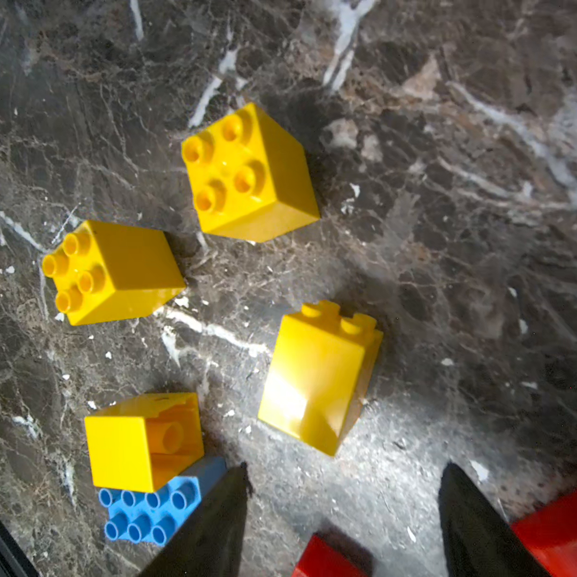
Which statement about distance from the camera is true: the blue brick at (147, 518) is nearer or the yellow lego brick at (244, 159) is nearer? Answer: The yellow lego brick is nearer.
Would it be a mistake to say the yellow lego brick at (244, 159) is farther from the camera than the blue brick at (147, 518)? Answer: Yes.
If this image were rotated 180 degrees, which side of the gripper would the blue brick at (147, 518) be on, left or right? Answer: Right.
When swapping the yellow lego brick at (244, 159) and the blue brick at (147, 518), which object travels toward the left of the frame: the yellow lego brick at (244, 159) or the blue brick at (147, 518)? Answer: The yellow lego brick.
